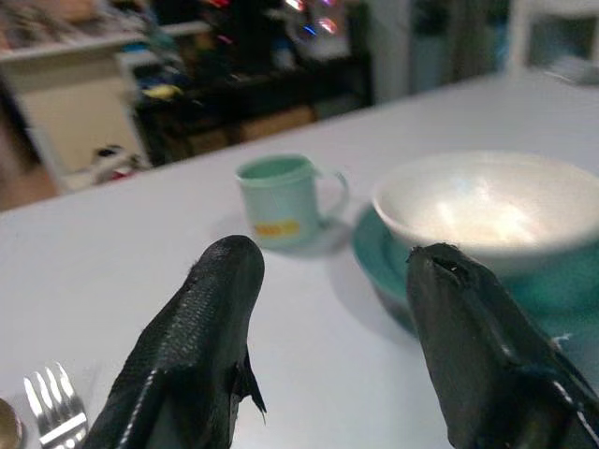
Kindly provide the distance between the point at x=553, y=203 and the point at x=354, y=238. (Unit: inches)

5.9 in

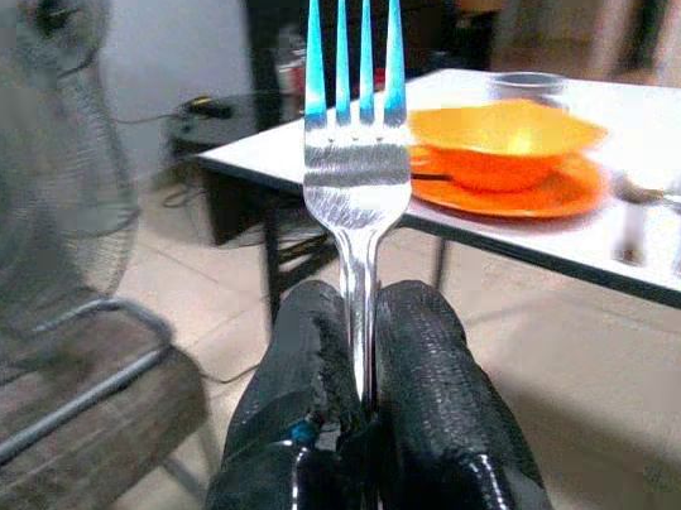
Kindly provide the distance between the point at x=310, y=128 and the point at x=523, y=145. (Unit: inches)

18.5 in

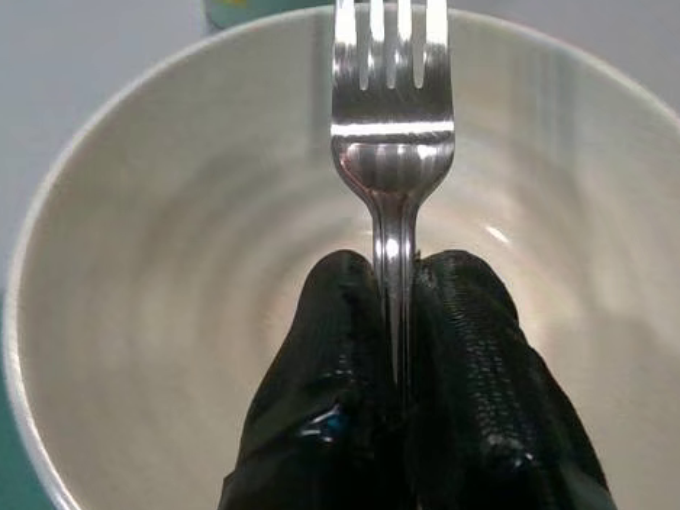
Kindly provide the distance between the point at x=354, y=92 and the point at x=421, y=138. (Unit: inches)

0.7 in

